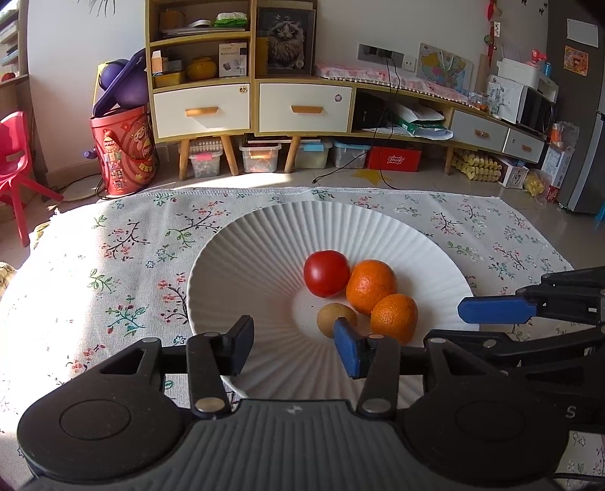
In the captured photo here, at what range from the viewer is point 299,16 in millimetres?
881

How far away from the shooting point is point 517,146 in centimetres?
121.1

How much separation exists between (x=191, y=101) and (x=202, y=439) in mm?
1071

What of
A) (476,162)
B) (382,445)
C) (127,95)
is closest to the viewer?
(382,445)

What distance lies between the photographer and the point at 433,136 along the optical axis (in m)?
1.102

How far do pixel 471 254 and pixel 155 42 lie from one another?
3.576 feet

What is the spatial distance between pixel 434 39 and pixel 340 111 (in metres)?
0.816

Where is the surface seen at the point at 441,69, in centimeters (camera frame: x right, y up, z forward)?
(81.9, 104.9, 114.0)

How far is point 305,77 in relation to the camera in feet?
3.082

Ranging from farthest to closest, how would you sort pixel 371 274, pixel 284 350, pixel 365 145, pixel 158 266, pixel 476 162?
pixel 476 162 → pixel 365 145 → pixel 158 266 → pixel 371 274 → pixel 284 350

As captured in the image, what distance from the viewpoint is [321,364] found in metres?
0.169

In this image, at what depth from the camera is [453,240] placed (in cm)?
31.7

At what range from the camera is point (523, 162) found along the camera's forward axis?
4.233 ft

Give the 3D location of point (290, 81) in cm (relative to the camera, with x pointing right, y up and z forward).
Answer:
(-1.5, 64.6, 88.6)

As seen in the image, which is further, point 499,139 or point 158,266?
point 499,139

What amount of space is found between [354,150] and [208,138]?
2.075 ft

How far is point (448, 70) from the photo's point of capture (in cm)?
114.6

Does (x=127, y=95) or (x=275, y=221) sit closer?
(x=275, y=221)

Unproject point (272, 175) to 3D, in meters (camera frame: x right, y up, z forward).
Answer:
(-0.092, 0.350, 1.153)

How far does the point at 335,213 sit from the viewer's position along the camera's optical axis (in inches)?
10.56

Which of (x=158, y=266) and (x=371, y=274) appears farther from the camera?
(x=158, y=266)

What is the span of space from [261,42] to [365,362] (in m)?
1.178

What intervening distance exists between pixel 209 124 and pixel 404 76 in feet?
2.950
